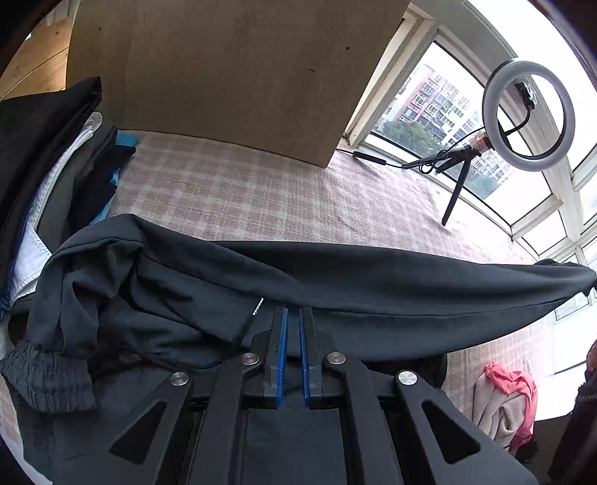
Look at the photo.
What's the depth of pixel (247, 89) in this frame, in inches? The camera is 10.2 inches from pixel (247, 89).
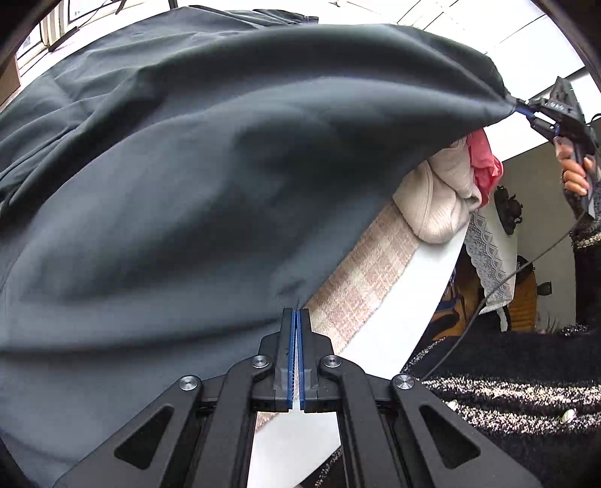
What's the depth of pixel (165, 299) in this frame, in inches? The camera is 4.5 inches from pixel (165, 299).
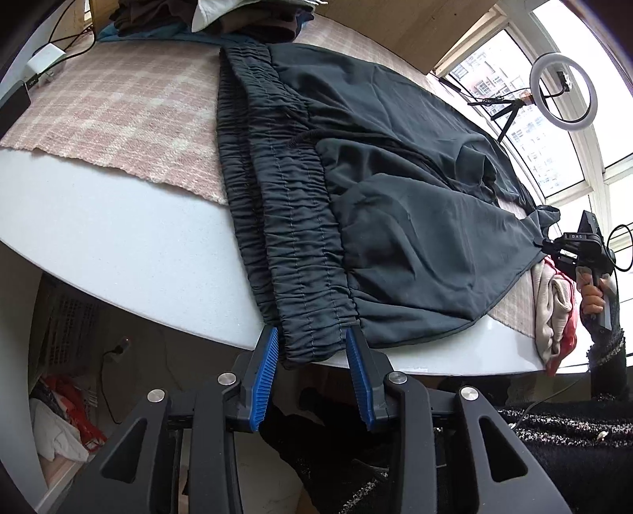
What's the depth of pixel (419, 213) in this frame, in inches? The camera is 6.8 inches from pixel (419, 213).
